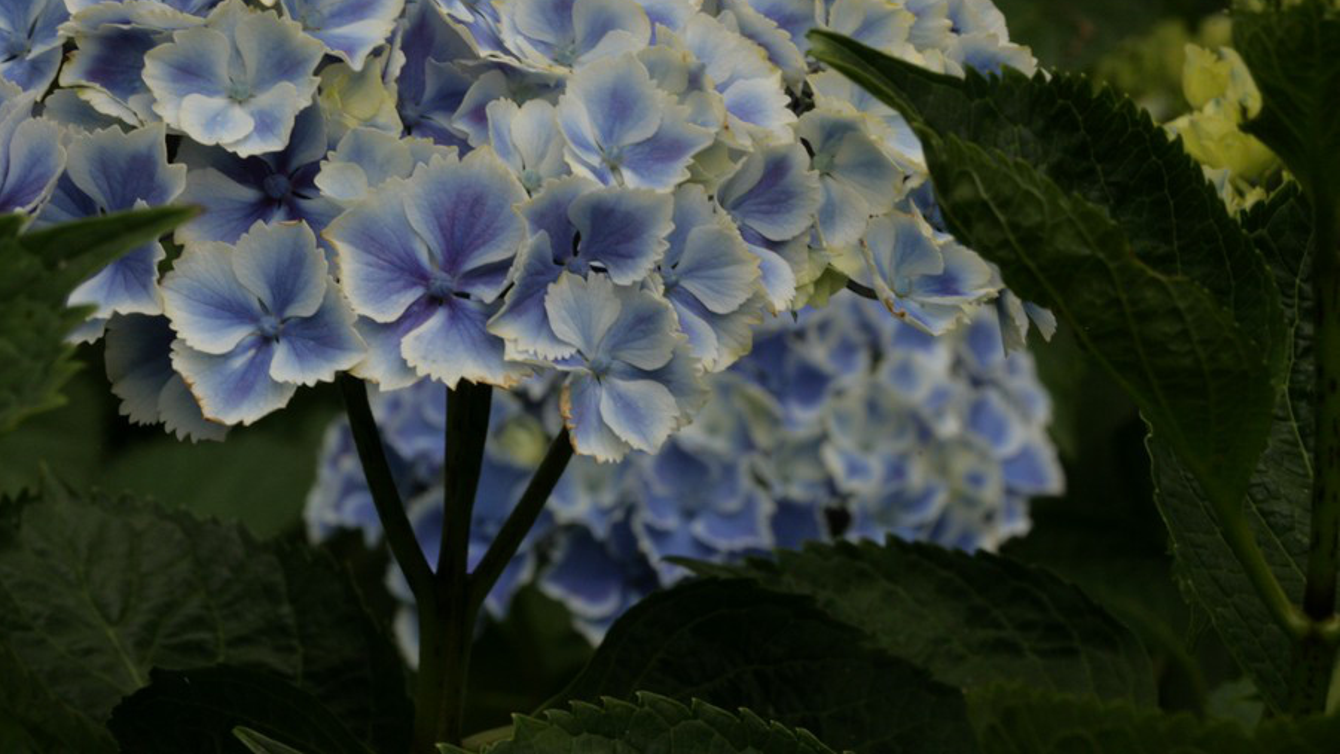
Prompt: From this vantage point, how far off is the green flower stem at (452, 571), in metres?
Response: 0.463 m

